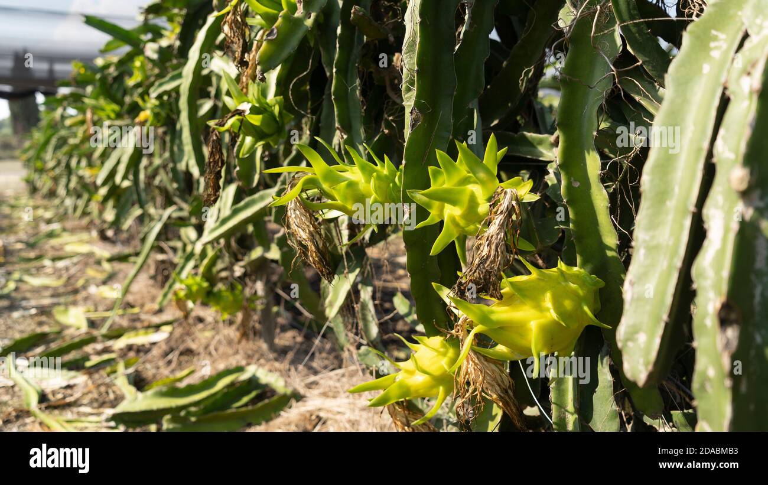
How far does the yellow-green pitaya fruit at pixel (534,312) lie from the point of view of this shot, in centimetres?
61.2 centimetres
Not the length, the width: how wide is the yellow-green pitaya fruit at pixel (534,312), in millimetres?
92 millimetres
